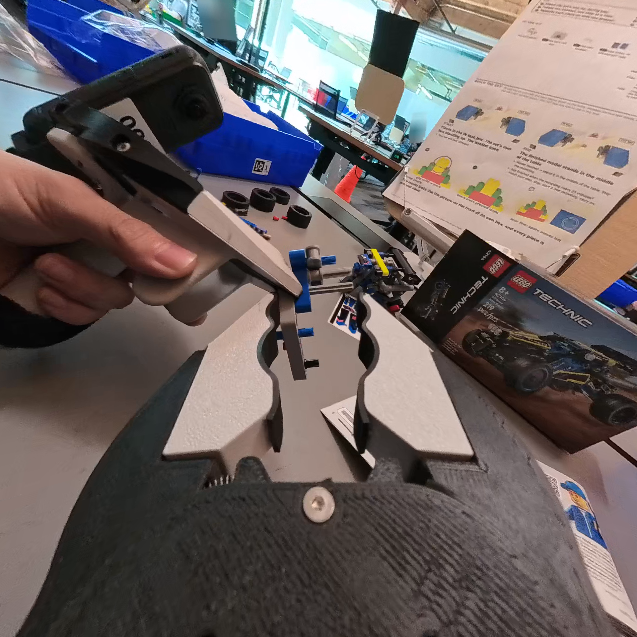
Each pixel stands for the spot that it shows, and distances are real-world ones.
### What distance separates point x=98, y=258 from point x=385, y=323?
14.6 cm

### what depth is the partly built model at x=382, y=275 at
34.0 cm

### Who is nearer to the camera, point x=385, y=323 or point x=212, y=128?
point x=385, y=323

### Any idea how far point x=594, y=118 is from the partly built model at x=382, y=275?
37.1 cm

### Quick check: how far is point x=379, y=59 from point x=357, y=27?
455.2 cm

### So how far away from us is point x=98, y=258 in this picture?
13.7 cm

